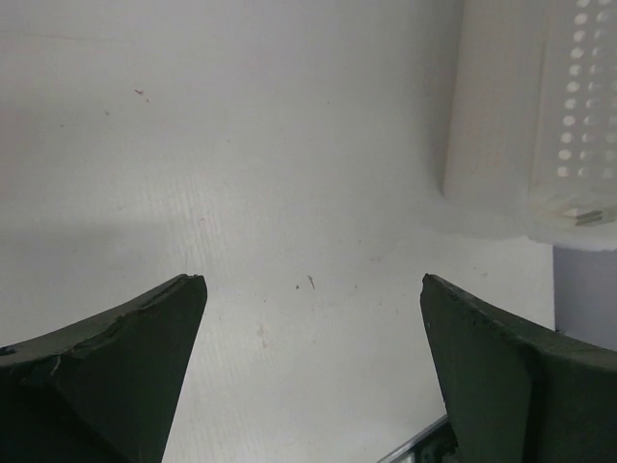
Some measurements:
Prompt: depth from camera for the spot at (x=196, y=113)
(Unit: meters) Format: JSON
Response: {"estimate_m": 0.296}

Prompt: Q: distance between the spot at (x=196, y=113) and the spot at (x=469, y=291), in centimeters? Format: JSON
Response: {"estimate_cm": 40.9}

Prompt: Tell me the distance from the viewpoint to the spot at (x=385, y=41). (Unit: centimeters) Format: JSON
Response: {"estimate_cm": 39.9}

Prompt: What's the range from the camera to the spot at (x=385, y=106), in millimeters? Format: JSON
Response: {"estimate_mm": 404}

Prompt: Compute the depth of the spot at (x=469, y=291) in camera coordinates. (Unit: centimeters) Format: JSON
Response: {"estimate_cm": 50.8}

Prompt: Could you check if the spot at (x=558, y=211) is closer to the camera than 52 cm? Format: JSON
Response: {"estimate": true}

